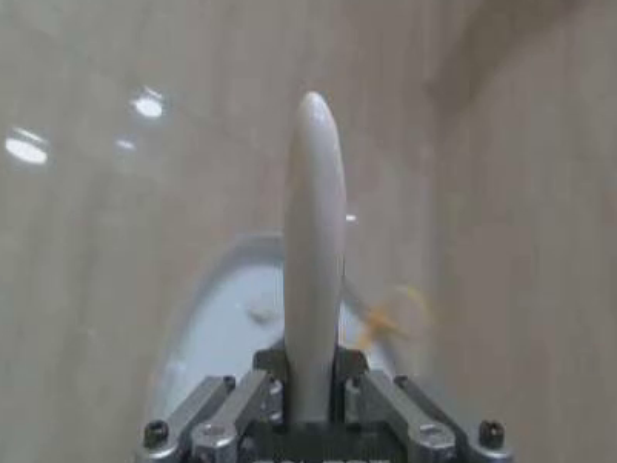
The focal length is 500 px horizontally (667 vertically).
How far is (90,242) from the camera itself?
753mm

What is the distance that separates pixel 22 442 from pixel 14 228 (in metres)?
0.225

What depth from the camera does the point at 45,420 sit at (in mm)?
684

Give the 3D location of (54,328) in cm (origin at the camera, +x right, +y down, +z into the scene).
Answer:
(-36.8, 10.5, 70.7)

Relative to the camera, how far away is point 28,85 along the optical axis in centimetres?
74.8

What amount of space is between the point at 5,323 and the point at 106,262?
150 mm

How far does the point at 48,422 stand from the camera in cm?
68.6

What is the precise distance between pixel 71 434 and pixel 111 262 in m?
0.194

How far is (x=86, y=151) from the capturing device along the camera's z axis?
0.776m

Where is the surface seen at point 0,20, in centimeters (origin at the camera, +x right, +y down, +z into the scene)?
(-48.1, -24.6, 74.6)

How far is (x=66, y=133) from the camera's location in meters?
0.766

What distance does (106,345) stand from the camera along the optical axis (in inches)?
29.26

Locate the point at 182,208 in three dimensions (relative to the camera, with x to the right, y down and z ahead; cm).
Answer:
(-21.9, -3.0, 84.6)

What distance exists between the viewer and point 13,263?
2.283ft

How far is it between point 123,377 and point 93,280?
0.392 ft

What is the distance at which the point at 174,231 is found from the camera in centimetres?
83.2
